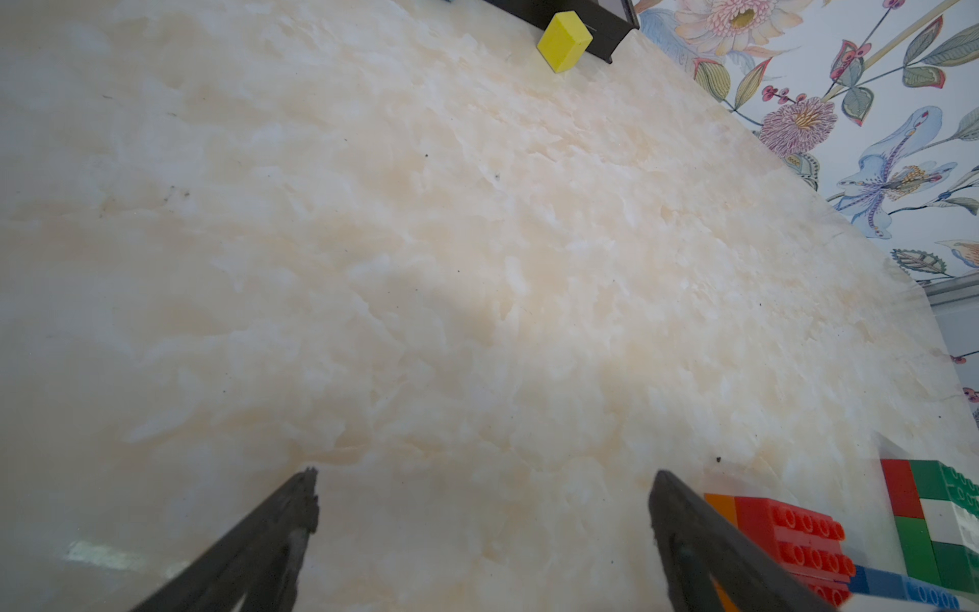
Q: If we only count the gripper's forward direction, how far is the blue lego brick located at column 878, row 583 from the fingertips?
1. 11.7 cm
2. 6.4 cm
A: 2
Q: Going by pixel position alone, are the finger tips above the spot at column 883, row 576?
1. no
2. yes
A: 2
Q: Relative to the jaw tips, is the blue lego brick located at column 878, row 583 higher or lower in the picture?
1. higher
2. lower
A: 2
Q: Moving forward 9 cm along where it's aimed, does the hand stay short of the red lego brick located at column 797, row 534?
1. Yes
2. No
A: 2
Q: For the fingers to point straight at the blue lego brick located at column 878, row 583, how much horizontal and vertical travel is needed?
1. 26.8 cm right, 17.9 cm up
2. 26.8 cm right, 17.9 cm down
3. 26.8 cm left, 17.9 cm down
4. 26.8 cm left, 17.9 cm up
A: 2
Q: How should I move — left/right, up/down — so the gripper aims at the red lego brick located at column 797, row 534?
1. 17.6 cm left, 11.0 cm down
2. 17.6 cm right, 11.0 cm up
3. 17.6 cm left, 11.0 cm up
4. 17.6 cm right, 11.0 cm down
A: 4
